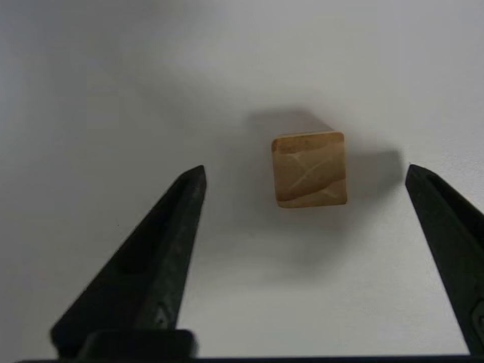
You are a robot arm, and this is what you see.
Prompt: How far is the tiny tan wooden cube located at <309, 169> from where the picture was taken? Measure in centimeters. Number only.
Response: 11.2

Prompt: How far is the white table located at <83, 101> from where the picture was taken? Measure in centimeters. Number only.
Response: 14.0

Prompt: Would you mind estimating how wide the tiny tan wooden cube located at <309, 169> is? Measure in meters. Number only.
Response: 0.025

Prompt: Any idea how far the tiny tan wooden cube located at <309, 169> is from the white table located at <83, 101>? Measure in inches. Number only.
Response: 4.1

